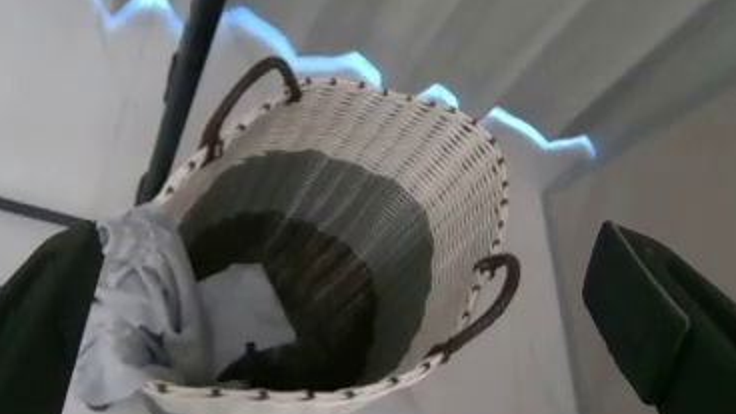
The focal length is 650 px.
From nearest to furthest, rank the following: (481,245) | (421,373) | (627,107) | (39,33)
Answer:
(421,373) < (481,245) < (39,33) < (627,107)

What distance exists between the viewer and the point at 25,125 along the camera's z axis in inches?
40.47

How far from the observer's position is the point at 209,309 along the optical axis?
968mm

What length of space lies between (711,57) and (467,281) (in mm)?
854

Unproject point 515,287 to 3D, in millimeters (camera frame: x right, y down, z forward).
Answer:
(131, 73, 600)

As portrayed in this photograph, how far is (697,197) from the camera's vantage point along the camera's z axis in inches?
47.12

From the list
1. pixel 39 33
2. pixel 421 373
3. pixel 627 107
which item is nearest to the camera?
pixel 421 373

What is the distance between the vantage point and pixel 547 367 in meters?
1.253

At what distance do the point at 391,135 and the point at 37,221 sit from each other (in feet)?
1.860

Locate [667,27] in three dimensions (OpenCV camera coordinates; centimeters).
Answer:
(53.2, -32.1, 125.0)

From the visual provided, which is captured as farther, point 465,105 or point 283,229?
point 465,105

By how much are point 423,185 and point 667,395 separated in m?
0.733

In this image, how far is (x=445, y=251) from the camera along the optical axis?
83.9cm

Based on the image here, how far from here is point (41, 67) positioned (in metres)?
1.093

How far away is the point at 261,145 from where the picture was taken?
777 millimetres

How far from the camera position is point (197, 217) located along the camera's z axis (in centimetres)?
81.7

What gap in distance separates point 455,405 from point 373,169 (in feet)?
1.564

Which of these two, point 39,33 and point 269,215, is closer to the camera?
point 269,215

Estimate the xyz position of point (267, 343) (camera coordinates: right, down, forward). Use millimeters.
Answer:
(-160, 212, 986)

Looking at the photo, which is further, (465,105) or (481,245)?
(465,105)

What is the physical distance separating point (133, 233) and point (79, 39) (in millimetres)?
790

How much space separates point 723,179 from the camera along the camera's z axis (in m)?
1.169

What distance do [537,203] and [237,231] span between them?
0.753m
